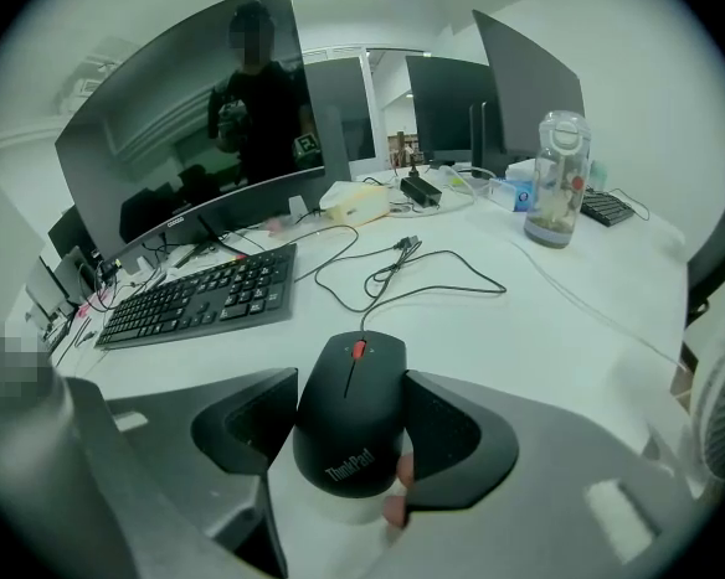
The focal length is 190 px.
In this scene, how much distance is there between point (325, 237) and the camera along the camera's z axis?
0.32 metres

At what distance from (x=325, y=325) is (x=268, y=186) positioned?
263mm

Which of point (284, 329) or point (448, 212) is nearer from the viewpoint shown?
point (284, 329)

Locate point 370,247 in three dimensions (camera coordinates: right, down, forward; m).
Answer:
(0.012, -0.062, 0.269)

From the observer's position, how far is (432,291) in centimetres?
18.4

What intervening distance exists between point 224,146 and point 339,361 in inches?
13.91

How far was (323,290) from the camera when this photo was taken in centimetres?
20.6

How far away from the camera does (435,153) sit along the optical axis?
22.76 inches

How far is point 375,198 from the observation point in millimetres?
330

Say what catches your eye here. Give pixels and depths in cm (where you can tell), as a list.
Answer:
- black wired computer mouse [351,409]: 8.2 cm
- mouse cable [416,268]

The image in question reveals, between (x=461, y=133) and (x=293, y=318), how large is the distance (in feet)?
2.69

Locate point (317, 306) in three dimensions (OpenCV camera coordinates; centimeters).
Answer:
(-4.6, 1.8, 18.8)

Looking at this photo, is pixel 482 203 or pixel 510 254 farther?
pixel 482 203

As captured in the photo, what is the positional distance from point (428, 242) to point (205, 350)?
1.009 feet

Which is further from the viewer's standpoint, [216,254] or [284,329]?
[216,254]

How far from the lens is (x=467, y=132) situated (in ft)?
1.70

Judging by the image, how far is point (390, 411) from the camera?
0.286 feet

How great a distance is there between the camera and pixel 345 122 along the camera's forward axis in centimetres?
48.8
